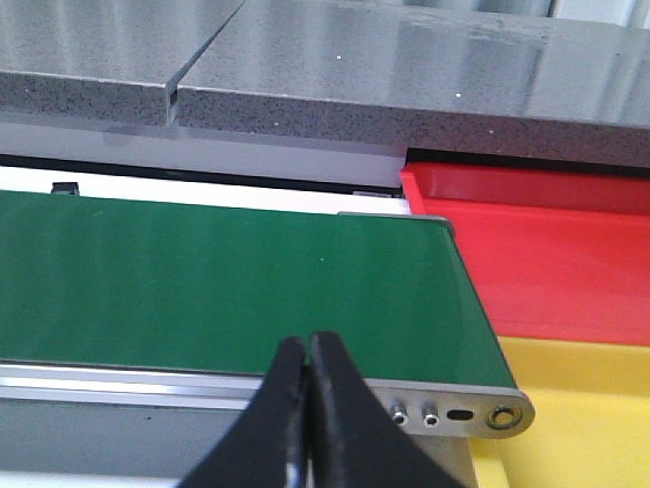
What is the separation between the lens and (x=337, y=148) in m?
0.54

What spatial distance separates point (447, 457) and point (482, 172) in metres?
0.33

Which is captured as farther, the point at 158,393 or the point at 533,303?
the point at 533,303

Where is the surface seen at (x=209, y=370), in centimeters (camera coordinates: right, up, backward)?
(-5.1, -5.5, -25.0)

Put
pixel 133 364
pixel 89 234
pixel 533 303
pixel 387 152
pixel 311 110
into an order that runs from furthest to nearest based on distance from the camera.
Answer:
pixel 387 152 > pixel 311 110 > pixel 533 303 > pixel 89 234 > pixel 133 364

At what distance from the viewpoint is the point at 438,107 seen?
51.4cm

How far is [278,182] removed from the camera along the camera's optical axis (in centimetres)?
56.3

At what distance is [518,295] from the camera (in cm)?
43.6

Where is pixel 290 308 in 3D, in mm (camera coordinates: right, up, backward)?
(-18, -33, -291)

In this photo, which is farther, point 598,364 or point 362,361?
point 598,364

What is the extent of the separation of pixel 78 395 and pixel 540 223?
1.417ft

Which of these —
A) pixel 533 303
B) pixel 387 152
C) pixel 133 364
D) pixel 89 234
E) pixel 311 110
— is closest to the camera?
pixel 133 364

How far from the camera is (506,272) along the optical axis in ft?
1.52

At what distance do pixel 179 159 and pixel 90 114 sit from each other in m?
0.09

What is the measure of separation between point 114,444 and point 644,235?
48.6 centimetres

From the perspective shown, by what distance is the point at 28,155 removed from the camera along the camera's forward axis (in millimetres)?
546

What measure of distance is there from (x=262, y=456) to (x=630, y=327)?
1.341 ft

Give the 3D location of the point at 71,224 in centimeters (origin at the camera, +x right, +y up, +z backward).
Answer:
(-15.1, 1.2, -33.7)

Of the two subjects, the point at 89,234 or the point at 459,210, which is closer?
the point at 89,234

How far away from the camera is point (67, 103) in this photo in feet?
1.65

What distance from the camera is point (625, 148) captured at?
524mm

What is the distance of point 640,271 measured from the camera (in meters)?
0.48

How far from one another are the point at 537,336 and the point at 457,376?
112mm
